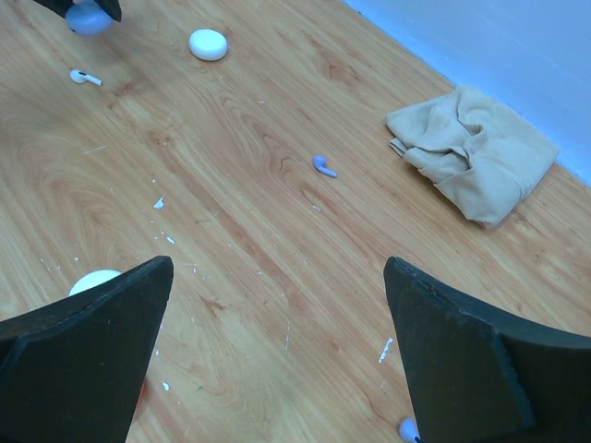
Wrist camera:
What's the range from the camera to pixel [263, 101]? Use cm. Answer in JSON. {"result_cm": 45.7}
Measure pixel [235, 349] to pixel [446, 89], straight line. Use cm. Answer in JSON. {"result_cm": 49.6}
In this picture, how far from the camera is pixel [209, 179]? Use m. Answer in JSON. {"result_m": 0.378}
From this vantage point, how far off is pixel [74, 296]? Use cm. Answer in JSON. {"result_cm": 10.0}
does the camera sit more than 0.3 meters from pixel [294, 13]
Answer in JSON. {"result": true}
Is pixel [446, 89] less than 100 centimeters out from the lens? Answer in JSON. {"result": true}
